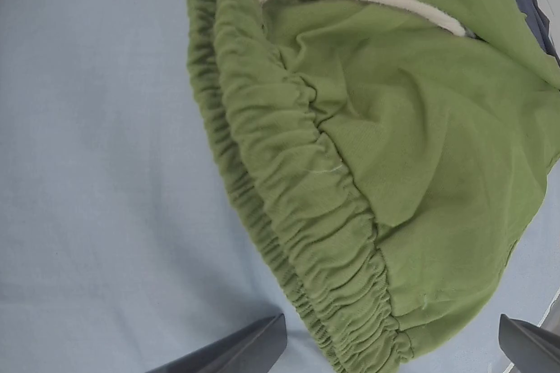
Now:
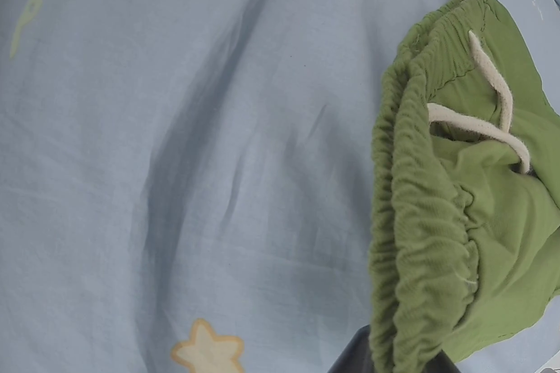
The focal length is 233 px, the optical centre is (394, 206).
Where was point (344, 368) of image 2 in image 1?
on the gripper
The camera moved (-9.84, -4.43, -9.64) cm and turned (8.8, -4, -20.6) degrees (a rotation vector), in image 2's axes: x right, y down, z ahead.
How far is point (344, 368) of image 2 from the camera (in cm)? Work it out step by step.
In image 1: it moves with the camera, so can't triangulate
Estimated depth ≈ 6.2 cm
